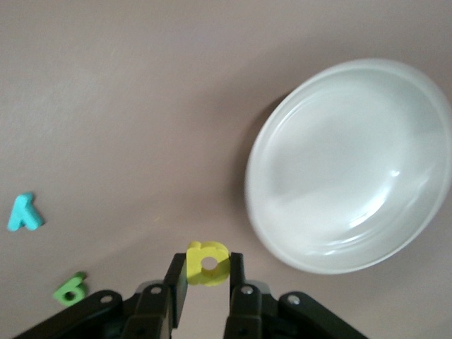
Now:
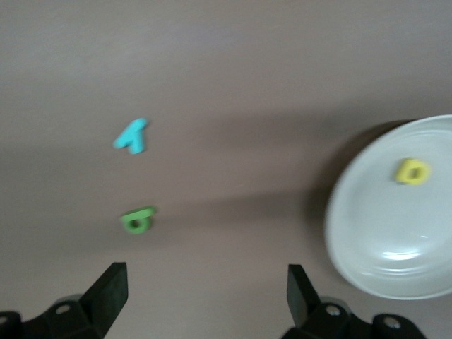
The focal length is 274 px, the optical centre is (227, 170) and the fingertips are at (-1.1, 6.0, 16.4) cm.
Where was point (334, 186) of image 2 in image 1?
[245, 172]
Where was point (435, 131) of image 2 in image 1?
[328, 92]
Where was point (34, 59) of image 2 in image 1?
out of view
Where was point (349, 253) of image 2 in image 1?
[286, 235]
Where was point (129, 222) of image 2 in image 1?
[64, 295]
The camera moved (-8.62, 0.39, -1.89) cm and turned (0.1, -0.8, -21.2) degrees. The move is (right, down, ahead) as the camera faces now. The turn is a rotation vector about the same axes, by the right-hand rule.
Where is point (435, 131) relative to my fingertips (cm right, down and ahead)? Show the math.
In image 1: (328, 92)
Lens distortion: small
With the camera's turn undone = (328, 92) rotated by (-0.1, 0.8, 21.2) degrees = (354, 135)
Disparity in x = 354 - 435 = -81 px
Pixels from centre = 354 - 227 = 127 px
Depth = (focal length * move right - pixels from centre * move ahead) / disparity = (274 * (-8.62) - 127 * (-1.89)) / (-81) = (-2361.88 - (-240.03)) / (-81) = -2121.85 / (-81) = 26.2 cm
Right of the camera ~ 20.1 cm
Down from the camera ~ -3.8 cm
Offset = (right, down, depth) - fingertips = (20.1, -3.8, 26.2) - (-1.1, 6.0, 16.4) = (21.2, -9.8, 9.8) cm
Would closing now pinch that exact spot? no
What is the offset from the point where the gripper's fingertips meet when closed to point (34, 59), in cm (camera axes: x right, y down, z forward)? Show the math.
In image 1: out of view, so can't triangulate
Depth by eye ~ 23.9 cm
Right of the camera ~ -17.0 cm
Down from the camera ~ -9.8 cm
Offset = (right, down, depth) - fingertips = (-17.0, -9.8, 23.9) - (-1.1, 6.0, 16.4) = (-15.9, -15.8, 7.5) cm
Would closing now pinch that exact spot? no
